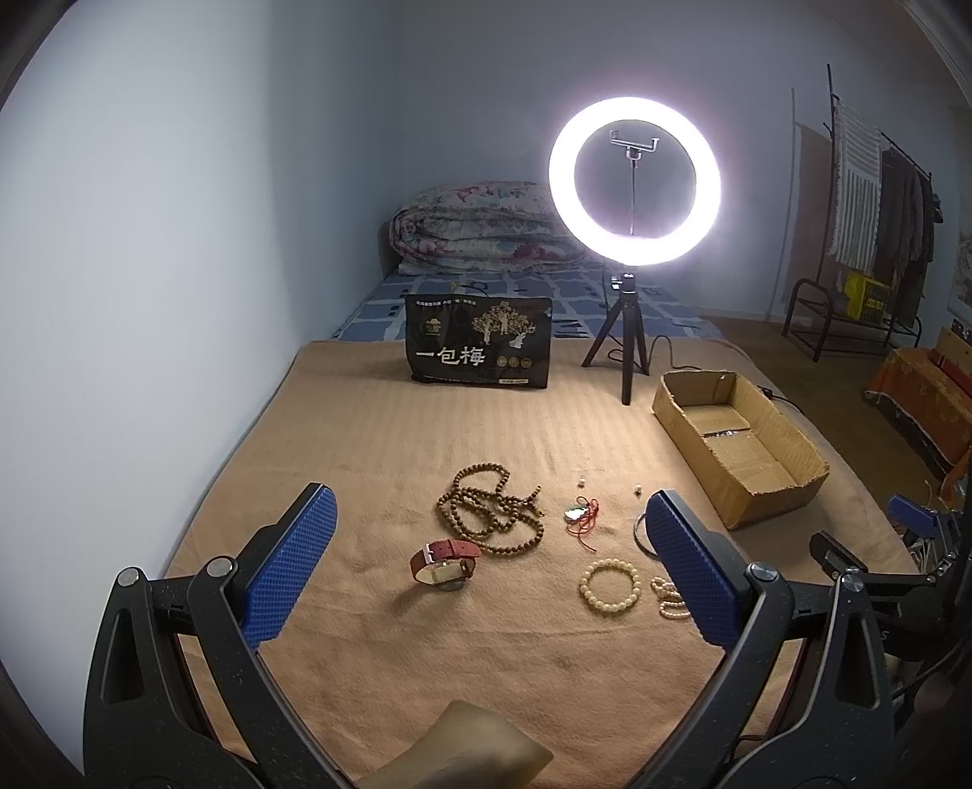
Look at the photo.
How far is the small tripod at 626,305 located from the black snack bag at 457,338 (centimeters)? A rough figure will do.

28 centimeters

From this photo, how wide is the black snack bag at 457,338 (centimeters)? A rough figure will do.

14 centimeters

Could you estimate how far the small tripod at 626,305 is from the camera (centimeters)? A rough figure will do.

56 centimeters

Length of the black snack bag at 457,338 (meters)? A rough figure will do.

0.23 meters

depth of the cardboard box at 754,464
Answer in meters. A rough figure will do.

0.42 meters

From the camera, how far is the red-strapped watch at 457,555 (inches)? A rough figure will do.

12 inches

